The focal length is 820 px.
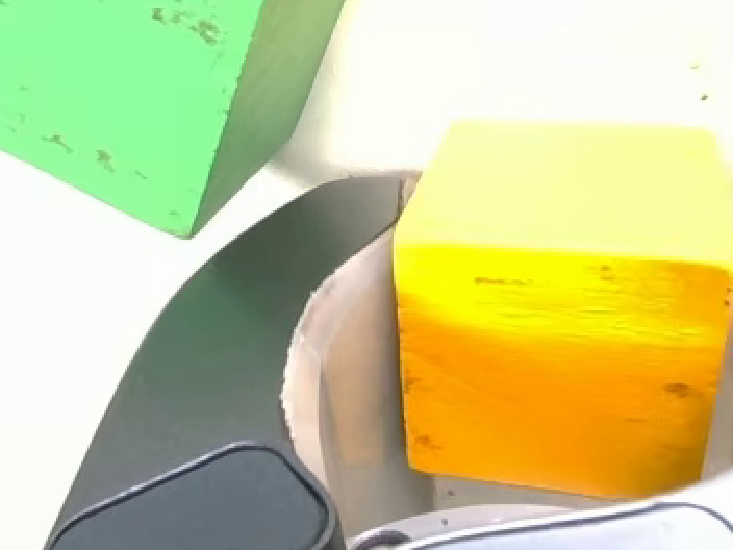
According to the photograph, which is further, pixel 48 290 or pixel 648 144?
pixel 48 290

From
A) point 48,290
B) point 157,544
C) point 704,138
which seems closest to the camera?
point 157,544

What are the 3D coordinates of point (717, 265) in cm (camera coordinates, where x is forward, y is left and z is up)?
(8.6, -3.8, 0.1)

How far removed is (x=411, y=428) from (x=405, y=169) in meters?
0.049

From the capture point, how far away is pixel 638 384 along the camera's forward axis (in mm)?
95

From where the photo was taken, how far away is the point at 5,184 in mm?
166

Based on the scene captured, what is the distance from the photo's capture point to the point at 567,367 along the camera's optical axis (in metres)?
0.097

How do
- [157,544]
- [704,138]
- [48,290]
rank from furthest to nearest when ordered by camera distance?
1. [48,290]
2. [704,138]
3. [157,544]

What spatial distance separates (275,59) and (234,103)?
0.012 metres

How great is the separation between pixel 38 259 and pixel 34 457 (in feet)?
0.208

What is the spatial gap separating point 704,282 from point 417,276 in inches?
1.27

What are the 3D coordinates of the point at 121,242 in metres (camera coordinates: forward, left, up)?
(0.165, 0.049, 0.007)

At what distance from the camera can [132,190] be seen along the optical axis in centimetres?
10.6

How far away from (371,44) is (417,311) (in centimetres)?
5.1

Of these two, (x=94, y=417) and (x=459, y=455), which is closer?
(x=459, y=455)

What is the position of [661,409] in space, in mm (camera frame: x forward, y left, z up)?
(96, -36, -16)

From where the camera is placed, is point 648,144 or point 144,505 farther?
point 648,144

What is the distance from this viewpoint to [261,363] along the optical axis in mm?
83

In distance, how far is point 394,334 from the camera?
106 mm

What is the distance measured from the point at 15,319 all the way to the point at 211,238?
58mm

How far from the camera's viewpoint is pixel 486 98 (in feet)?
0.422

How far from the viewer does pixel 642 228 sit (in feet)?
0.304

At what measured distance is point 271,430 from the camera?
7.6 centimetres
